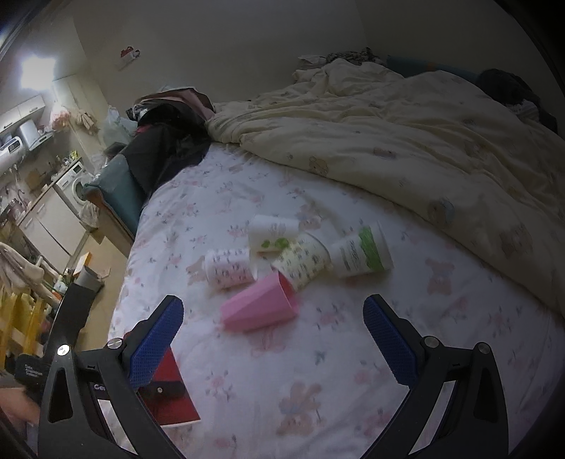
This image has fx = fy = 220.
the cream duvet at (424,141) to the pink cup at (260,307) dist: 49.8 cm
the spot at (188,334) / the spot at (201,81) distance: 158.5 cm
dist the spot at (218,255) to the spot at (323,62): 149.9 cm
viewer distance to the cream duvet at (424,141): 38.6 cm
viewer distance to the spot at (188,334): 31.2 cm
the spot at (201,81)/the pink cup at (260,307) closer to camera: the pink cup at (260,307)
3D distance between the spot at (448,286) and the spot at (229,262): 33.3 cm
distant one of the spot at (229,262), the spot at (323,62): the spot at (323,62)
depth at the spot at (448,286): 23.0 cm
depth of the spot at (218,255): 33.4 cm
